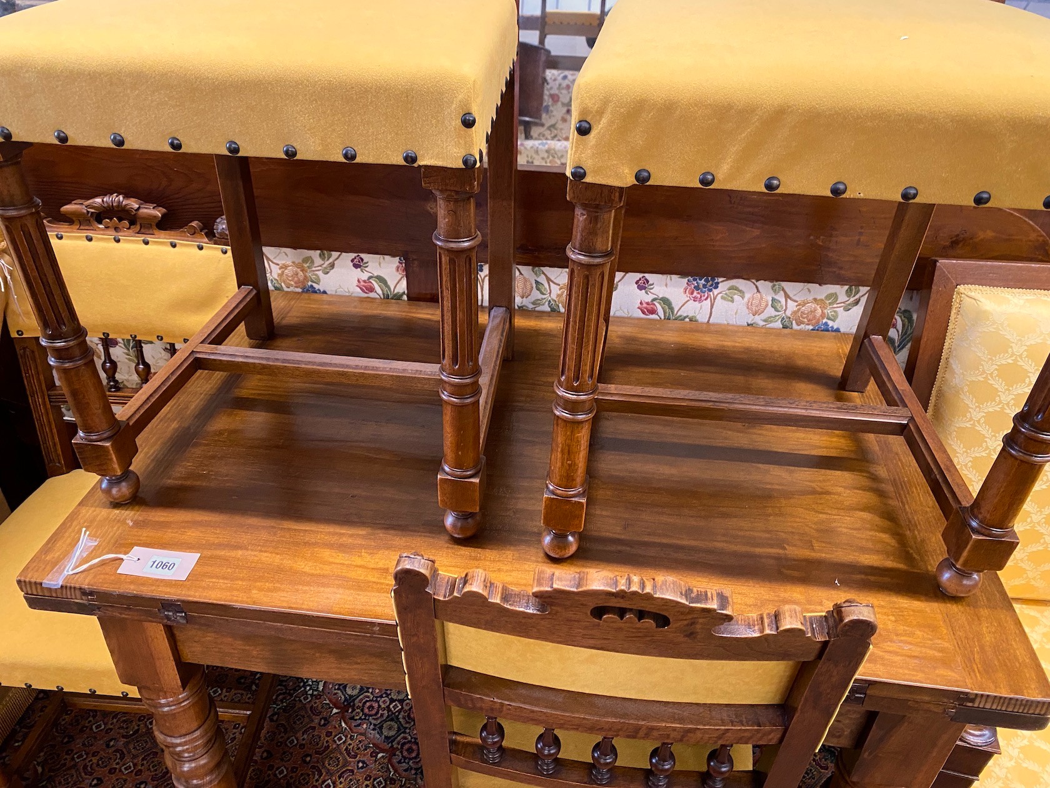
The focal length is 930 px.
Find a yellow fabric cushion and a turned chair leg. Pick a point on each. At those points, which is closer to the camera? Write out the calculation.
Yellow fabric cushion: at (615, 669), depth: about 74.6 cm
Turned chair leg: at (580, 361), depth: about 86.6 cm
Comparison: 74.6 < 86.6
Answer: yellow fabric cushion
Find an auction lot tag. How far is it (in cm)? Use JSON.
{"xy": [159, 563], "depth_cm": 95.2}
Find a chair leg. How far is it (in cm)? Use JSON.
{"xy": [458, 347], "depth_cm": 88.2}
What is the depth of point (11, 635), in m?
1.231
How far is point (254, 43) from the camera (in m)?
0.802
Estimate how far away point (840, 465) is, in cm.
114.2
